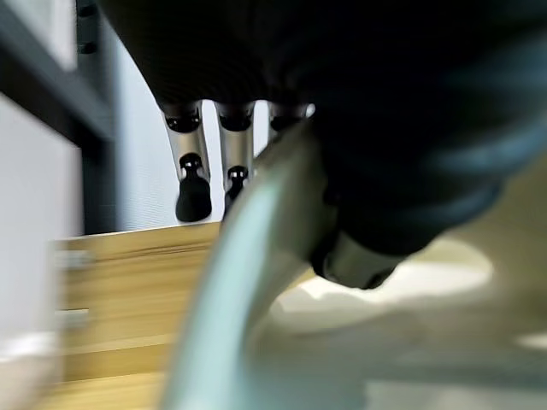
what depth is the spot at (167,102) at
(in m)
The spot at (167,102) sits about 0.092 m away.
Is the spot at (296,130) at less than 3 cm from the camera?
No.
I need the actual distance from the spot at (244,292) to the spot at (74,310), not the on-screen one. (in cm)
Estimated: 8.3 cm.
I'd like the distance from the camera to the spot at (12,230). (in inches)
It's roughly 5.1 in from the lens.
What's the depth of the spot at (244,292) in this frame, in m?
About 0.067 m.
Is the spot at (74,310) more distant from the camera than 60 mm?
Yes.
